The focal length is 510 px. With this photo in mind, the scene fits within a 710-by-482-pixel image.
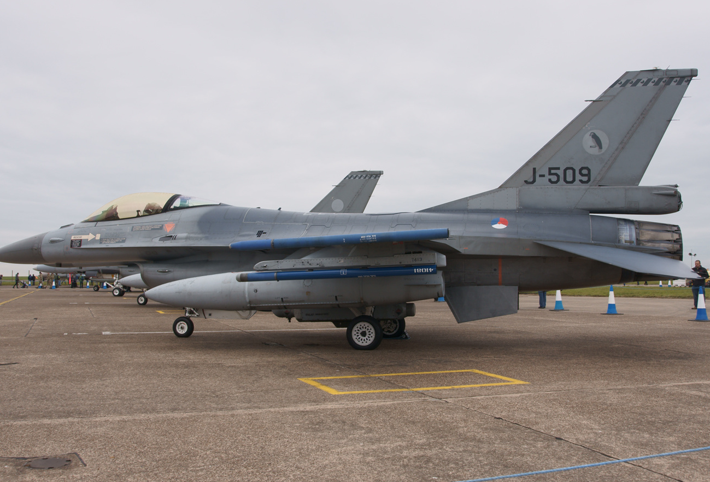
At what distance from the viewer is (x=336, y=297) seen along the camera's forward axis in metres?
7.94

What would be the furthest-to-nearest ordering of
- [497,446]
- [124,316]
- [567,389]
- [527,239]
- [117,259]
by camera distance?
[124,316], [117,259], [527,239], [567,389], [497,446]

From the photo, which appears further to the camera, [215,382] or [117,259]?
[117,259]

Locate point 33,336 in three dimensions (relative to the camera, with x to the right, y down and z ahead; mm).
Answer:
(-6075, 1812, 9367)

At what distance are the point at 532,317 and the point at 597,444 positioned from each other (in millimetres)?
12720

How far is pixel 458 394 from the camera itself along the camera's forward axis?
16.5 ft

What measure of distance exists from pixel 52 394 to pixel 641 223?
8419 mm

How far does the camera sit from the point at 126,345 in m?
8.40

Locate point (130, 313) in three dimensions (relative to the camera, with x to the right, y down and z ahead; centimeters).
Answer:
(-734, 237, 1631)

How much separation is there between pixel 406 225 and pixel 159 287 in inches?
171

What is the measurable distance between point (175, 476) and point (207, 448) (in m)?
0.49

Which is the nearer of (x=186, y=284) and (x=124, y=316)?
(x=186, y=284)

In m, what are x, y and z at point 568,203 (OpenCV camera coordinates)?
(3.49, -0.61, 8.37)

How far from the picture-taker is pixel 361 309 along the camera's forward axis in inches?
330

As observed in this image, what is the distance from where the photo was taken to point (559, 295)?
19.1 metres

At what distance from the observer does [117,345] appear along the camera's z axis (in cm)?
839

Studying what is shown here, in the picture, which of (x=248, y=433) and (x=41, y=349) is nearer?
(x=248, y=433)

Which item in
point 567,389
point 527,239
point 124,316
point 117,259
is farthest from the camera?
point 124,316

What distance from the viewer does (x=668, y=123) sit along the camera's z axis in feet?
27.1

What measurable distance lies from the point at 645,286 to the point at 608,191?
66.7 metres

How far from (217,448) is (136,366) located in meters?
3.68

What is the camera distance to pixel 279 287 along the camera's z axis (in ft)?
26.4

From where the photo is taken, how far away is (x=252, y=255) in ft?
30.7
